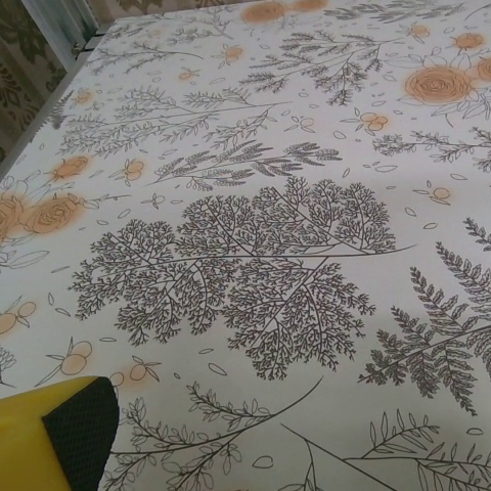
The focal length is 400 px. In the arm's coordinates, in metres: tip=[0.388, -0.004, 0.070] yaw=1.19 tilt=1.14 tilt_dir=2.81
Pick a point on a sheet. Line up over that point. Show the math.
Sheet: at (303, 220)
Where the gripper would land: (328, 446)
Offset right in the picture ≈ -0.006 m
Offset up in the picture ≈ 0.102 m
Picture right, in the arm's axes = (cos(yaw), sin(yaw)) = (cos(1.19), sin(1.19)) = (0.372, 0.928)
Picture up, in the arm's axes = (-sin(yaw), cos(yaw)) = (-0.928, 0.372)
Move = offset right × picture right + offset up × picture up = -0.006 × (0.372, 0.928) + 0.102 × (-0.928, 0.372) = (-0.097, 0.032) m
Target = tip + move = (0.388, -0.004) + (-0.097, 0.032) = (0.291, 0.028) m
Length of the move = √((-0.097)² + 0.032²) = 0.102 m
Lined up already (within 0.02 m)? 0.102 ≥ 0.02, so no
